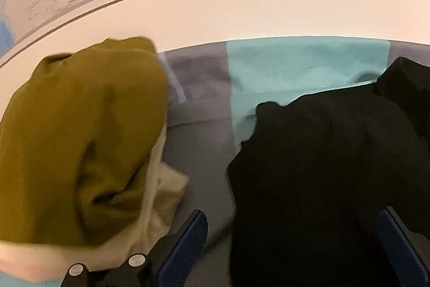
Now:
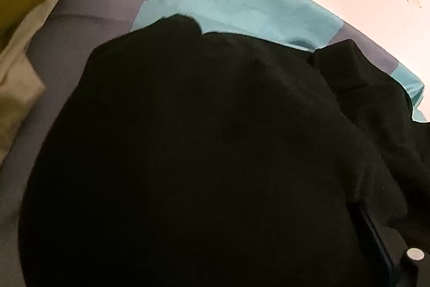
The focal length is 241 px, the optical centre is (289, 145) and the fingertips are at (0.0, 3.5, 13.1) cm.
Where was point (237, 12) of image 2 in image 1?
[300, 76]
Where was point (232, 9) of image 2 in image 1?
[295, 75]
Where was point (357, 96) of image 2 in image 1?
[422, 106]
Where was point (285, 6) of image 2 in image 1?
[336, 52]
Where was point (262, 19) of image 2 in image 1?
[323, 71]
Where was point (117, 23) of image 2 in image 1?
[218, 120]
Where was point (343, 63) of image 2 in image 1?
[400, 82]
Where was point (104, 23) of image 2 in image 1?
[208, 123]
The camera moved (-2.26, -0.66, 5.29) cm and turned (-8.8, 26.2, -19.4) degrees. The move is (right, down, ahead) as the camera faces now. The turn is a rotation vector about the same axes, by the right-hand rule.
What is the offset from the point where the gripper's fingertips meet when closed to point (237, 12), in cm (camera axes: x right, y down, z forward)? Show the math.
Match in image 1: (300, 76)
Lens distortion: too large to triangulate
Depth by eye: about 24.9 cm
Right of the camera: about -6.2 cm
Down from the camera: about -15.8 cm
Offset = (right, down, depth) - fingertips = (-6.2, -15.8, 24.9) - (0.0, 3.5, 13.1) = (-6.2, -19.3, 11.8) cm
Between the fingers? no
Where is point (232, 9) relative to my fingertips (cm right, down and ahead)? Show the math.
Match in image 1: (295, 75)
Lens distortion: too large to triangulate
Depth by eye: about 24.4 cm
Right of the camera: about -6.7 cm
Down from the camera: about -16.0 cm
Offset = (right, down, depth) - fingertips = (-6.7, -16.0, 24.4) - (0.0, 3.5, 13.1) = (-6.7, -19.5, 11.3) cm
Between the fingers? no
